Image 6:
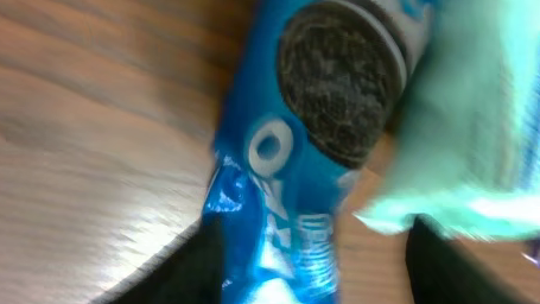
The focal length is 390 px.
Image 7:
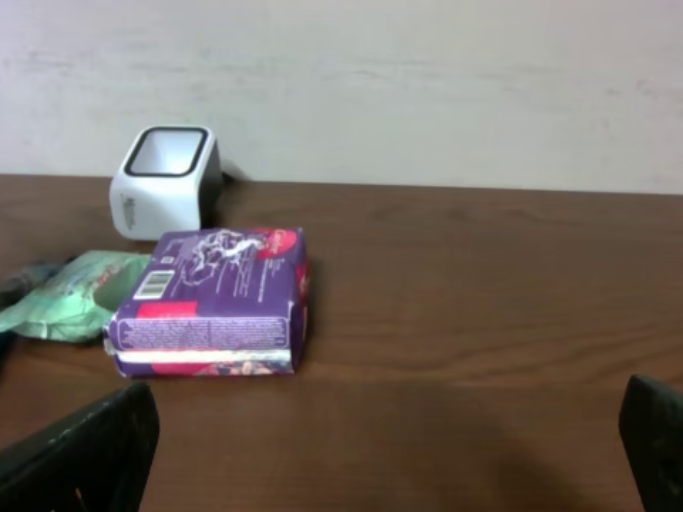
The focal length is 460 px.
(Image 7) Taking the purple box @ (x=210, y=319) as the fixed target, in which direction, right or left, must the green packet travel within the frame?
Right.
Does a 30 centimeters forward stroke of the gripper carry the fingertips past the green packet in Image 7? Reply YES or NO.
YES.
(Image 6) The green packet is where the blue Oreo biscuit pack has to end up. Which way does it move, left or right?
Right.
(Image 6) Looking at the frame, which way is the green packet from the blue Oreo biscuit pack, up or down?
Down.
